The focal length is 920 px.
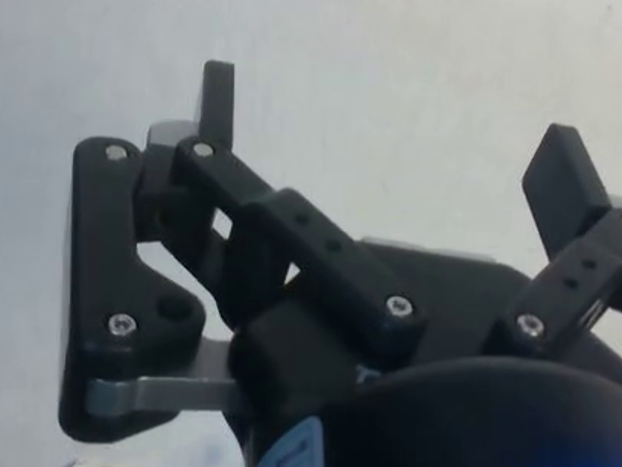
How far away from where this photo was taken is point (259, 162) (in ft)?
1.762

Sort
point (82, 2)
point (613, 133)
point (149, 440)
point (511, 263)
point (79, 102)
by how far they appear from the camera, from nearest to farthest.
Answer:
point (82, 2) → point (79, 102) → point (613, 133) → point (511, 263) → point (149, 440)

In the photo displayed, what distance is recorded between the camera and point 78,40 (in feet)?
1.572

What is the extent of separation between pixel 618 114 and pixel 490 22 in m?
0.100

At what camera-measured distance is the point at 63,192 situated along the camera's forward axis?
0.542m

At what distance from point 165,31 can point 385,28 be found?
11.5cm

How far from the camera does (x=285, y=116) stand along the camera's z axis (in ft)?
1.699

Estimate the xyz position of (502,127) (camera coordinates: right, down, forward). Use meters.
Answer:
(0.109, -0.061, 0.533)

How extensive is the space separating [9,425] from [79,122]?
0.277 metres

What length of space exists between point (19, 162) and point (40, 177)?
15mm

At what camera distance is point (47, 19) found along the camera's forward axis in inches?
18.52

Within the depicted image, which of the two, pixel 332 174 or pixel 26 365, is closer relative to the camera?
pixel 332 174

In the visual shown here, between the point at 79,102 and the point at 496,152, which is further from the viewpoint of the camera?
the point at 496,152

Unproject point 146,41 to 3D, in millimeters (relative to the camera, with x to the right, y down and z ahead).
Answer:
(-86, -100, 483)

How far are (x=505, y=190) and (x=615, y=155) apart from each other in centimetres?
6.4

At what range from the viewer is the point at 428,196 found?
56.2 cm

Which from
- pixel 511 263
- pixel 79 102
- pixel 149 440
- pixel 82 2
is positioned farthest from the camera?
pixel 149 440

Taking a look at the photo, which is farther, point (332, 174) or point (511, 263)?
point (511, 263)

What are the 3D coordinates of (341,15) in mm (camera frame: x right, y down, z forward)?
(16, -112, 481)

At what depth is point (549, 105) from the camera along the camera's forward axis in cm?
52.6

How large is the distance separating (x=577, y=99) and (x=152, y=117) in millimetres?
236

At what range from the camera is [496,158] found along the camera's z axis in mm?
547

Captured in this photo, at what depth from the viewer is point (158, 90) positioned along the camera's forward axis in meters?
0.502
